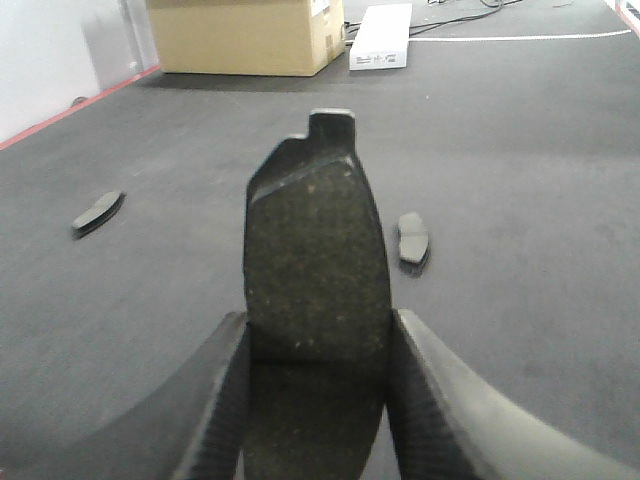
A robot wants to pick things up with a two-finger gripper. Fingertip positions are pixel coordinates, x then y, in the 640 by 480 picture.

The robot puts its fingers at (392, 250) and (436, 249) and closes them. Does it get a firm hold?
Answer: Yes

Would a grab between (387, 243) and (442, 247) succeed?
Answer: Yes

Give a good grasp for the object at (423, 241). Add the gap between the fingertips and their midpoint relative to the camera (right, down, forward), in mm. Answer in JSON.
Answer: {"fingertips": [[391, 243], [436, 243]], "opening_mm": 54, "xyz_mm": [114, 24, 594]}

